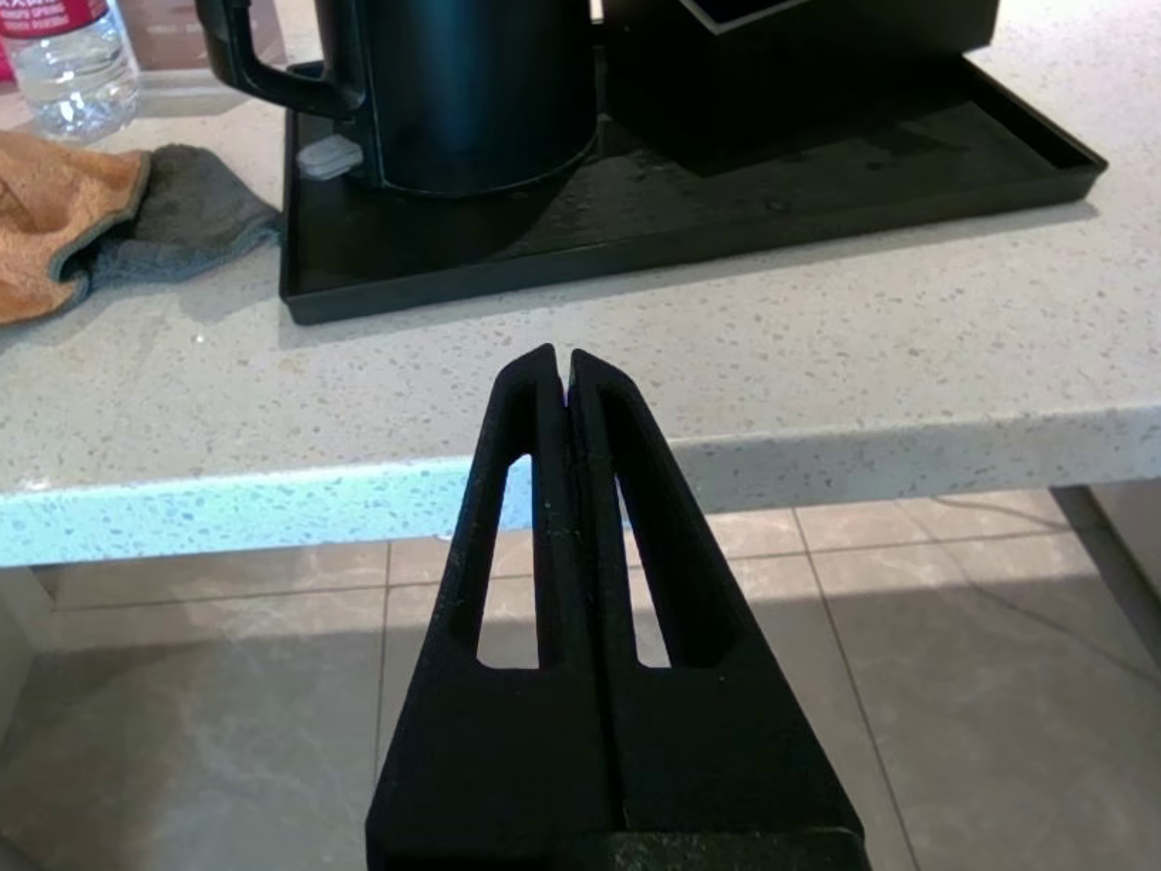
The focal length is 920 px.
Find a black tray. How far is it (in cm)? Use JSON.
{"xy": [946, 152], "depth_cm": 44.1}
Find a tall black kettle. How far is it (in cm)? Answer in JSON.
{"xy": [454, 88], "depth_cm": 41.9}
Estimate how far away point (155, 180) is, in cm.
49.2
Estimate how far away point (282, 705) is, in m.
1.297
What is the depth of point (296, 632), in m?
1.373
